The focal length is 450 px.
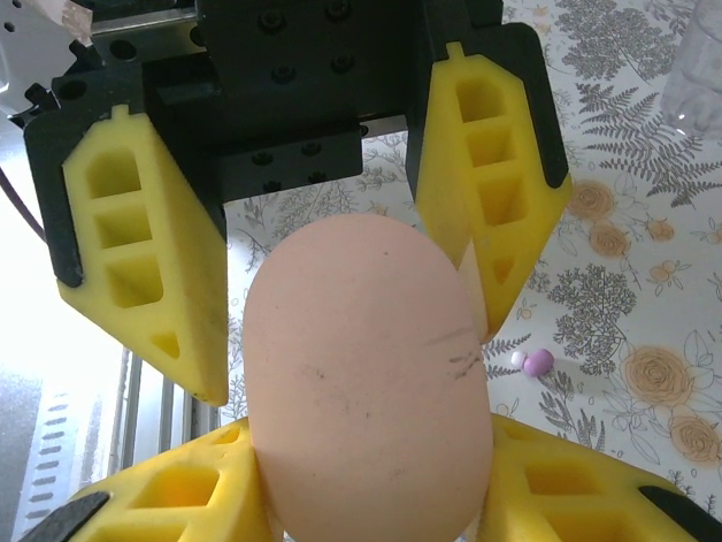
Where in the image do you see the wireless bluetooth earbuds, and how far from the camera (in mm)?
[531,361], 301 mm

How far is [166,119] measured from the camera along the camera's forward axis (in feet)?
0.362

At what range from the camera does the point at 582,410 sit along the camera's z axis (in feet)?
0.961

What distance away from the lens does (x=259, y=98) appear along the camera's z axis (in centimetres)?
12.3

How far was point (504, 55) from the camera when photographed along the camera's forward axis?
10.1 cm

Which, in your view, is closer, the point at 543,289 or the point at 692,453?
the point at 692,453

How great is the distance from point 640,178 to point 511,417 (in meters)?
0.228

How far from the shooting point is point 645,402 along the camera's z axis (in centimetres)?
28.8

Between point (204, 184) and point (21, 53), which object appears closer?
point (204, 184)

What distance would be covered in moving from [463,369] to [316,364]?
0.024 meters

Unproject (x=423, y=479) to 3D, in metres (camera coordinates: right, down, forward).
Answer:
(0.010, 0.032, 0.070)

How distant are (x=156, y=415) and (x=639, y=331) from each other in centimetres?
36.1

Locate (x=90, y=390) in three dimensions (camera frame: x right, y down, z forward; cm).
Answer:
(-22.2, 9.8, 36.9)

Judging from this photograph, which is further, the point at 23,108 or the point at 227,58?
the point at 23,108

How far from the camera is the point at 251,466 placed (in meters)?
0.071

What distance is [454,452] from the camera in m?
0.070

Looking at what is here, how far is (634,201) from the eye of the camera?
1.173ft

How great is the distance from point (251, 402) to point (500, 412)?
265 mm
